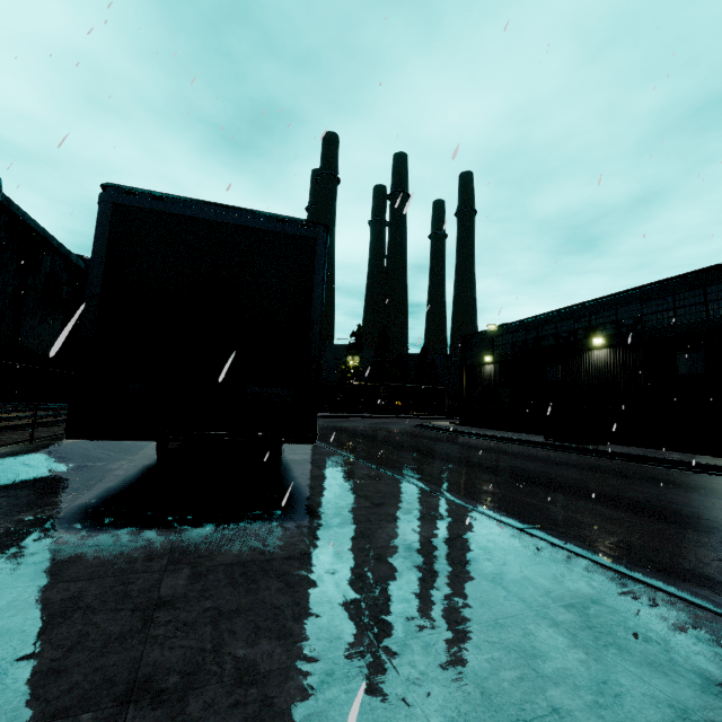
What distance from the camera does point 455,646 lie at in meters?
2.13

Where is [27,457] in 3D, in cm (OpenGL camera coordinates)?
(-778, -225, -842)

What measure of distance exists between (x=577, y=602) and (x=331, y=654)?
1.92 meters

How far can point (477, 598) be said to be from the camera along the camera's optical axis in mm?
2697

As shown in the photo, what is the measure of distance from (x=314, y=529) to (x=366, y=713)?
7.95 feet

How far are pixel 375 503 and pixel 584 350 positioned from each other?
66.4 feet

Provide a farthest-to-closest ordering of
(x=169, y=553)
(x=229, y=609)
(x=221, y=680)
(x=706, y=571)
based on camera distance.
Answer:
(x=706, y=571), (x=169, y=553), (x=229, y=609), (x=221, y=680)

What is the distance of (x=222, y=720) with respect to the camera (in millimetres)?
1574

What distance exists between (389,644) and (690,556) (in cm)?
460

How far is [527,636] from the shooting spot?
7.43 feet

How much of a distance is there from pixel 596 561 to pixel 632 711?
78.4 inches

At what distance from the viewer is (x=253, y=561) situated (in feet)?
10.3

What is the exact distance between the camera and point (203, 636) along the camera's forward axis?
2.12 metres

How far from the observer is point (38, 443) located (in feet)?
33.6

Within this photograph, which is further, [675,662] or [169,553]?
[169,553]

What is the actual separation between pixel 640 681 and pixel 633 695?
147 millimetres

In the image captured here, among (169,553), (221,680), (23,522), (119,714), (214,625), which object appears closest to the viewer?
(119,714)

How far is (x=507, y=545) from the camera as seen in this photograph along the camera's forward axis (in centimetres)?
380

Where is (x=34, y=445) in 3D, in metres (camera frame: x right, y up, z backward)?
(-9.05, -2.33, -10.00)

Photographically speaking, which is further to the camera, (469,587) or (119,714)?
(469,587)

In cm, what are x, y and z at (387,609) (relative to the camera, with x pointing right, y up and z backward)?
(18, -172, -249)

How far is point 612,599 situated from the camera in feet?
9.11
